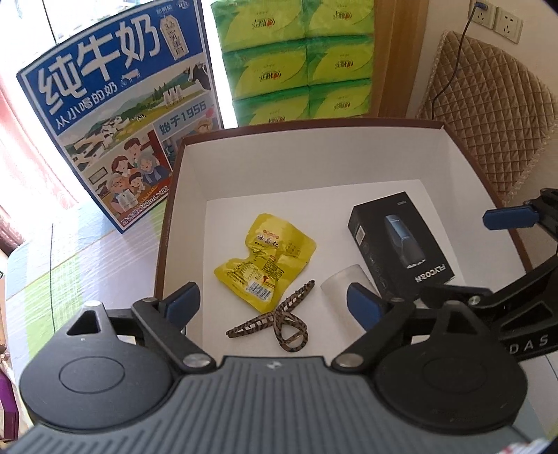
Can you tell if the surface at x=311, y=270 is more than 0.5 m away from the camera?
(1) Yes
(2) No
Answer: 2
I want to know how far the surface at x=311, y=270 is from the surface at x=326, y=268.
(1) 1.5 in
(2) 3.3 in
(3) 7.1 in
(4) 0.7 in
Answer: 4
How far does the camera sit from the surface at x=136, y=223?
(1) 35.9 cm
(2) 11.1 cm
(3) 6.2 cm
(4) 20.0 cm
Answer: 1
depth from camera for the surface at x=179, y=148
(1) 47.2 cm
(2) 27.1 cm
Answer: 2
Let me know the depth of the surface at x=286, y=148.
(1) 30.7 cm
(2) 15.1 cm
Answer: 1
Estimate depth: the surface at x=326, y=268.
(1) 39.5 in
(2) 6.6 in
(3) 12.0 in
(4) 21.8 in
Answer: 3
